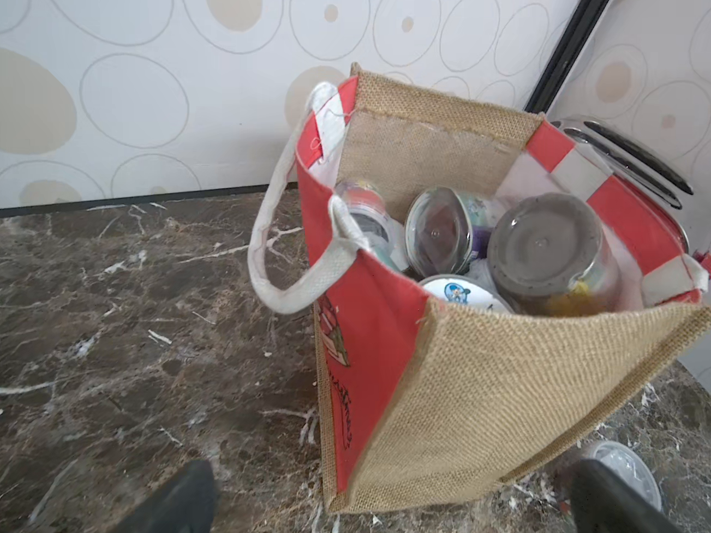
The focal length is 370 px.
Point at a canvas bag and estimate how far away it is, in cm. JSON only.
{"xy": [456, 393], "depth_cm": 19.6}
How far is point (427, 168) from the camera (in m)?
0.36
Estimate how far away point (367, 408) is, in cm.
25.5
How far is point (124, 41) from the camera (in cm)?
38.0
